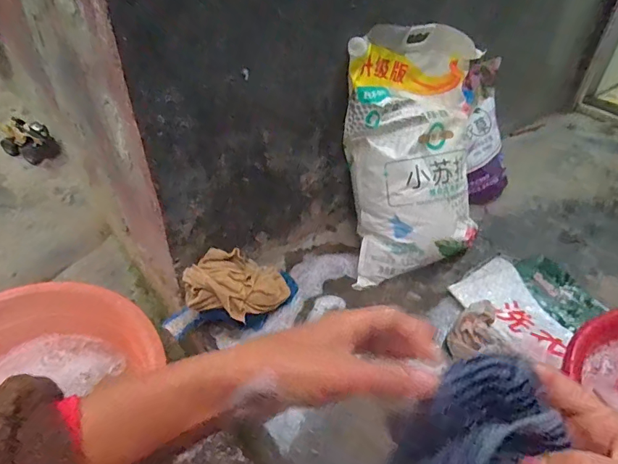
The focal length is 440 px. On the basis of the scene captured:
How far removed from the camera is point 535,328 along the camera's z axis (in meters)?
0.81

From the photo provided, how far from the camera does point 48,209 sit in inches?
47.16

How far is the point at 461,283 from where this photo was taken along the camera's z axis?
2.922 feet

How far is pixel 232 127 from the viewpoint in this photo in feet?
2.24

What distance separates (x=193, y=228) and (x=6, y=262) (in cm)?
62.9

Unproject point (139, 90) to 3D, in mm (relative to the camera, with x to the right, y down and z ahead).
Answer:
(-225, -188, 564)

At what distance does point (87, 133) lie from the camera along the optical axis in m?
0.96

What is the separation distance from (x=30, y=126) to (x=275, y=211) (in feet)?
3.31

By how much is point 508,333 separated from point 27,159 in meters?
1.44

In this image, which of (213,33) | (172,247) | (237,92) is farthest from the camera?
(172,247)

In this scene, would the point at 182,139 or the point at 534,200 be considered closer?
the point at 182,139

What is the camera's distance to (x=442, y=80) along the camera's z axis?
0.91 metres

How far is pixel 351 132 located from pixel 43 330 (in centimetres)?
73.2

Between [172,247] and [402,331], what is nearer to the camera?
[402,331]

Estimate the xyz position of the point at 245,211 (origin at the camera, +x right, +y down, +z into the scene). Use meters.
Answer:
(-0.120, -0.039, 0.806)

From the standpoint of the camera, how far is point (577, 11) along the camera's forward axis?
4.123 feet

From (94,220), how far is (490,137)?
1.03 metres

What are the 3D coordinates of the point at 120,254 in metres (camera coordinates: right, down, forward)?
(-0.500, 0.058, 1.126)

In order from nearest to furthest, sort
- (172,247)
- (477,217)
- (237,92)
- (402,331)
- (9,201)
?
(402,331) → (237,92) → (172,247) → (477,217) → (9,201)

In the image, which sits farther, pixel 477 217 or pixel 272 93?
pixel 477 217

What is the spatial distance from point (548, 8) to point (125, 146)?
3.782 feet

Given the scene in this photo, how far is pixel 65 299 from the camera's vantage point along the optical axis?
34.55 inches

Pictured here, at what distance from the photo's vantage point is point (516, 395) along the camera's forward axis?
239 mm
